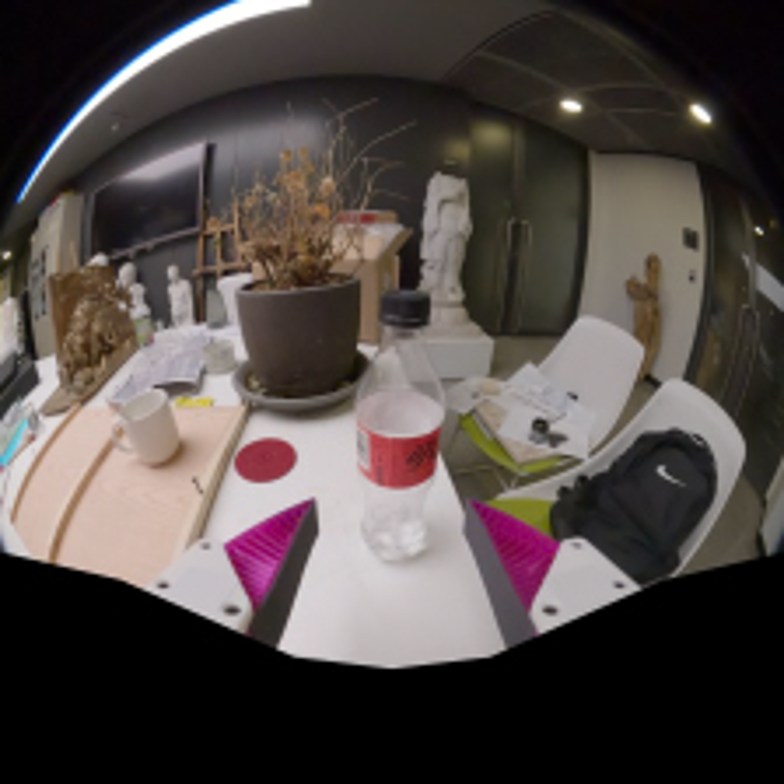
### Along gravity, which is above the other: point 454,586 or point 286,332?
point 286,332

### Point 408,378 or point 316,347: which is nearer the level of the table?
point 316,347

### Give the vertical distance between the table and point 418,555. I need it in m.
0.000

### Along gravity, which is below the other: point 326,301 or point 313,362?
point 313,362

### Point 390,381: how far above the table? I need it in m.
0.191

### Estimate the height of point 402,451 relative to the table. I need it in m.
0.146

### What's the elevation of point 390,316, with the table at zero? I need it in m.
0.229

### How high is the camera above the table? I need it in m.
0.278

